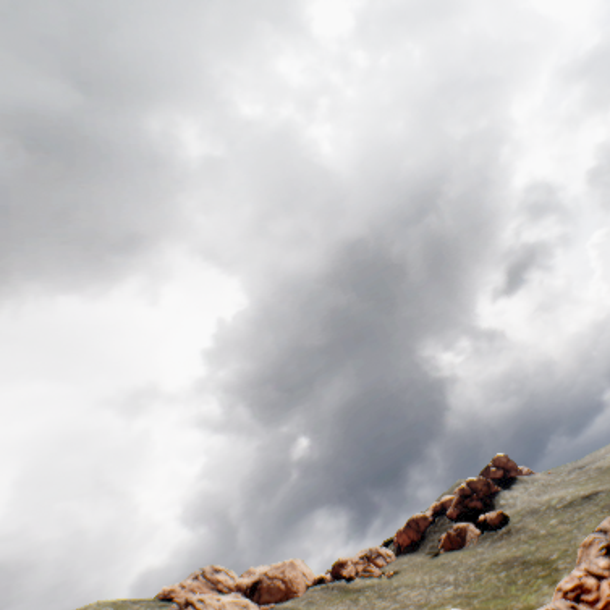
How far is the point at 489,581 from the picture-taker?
70.0 metres

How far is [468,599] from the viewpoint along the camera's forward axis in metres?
66.0

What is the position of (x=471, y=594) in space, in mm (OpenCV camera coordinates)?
(22061, 36247, 67673)

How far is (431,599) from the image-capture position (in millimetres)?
71072

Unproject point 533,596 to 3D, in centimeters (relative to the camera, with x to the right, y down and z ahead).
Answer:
(2649, 3253, 5914)

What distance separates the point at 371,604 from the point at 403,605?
6.22 metres

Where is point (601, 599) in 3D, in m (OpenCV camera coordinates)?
(26.19, 25.35, 44.54)

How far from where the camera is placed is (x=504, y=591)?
64.7 m

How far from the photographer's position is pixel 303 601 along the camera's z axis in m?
86.3

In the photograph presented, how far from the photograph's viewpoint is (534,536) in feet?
258

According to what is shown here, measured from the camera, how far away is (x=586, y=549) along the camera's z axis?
5060 centimetres

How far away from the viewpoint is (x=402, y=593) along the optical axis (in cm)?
7785

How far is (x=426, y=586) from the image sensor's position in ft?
257
